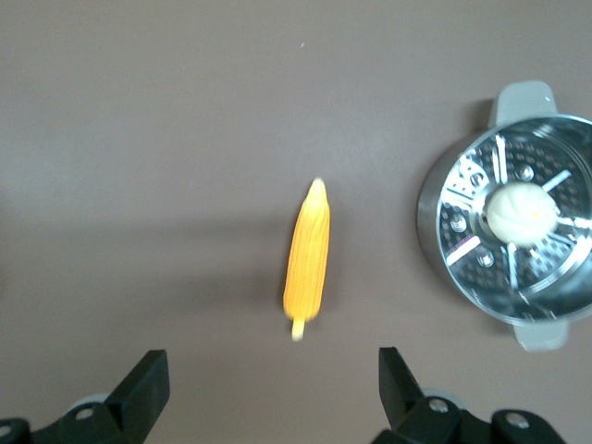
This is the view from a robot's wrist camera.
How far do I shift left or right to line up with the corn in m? Right 0.025 metres.
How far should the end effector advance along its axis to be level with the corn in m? 0.279 metres.
